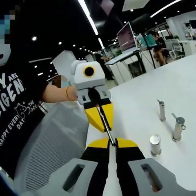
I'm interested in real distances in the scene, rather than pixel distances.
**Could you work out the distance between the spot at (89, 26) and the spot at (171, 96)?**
412.4 centimetres

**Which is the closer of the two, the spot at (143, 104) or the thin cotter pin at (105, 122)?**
The thin cotter pin at (105, 122)

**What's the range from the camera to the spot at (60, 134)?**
27.9 centimetres

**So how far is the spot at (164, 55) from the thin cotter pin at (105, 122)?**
242.4 centimetres

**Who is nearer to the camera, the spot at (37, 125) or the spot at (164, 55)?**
The spot at (37, 125)

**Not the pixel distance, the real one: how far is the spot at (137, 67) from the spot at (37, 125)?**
247.2 centimetres

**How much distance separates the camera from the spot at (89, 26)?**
283.2 centimetres

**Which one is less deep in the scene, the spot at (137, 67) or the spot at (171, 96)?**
The spot at (171, 96)

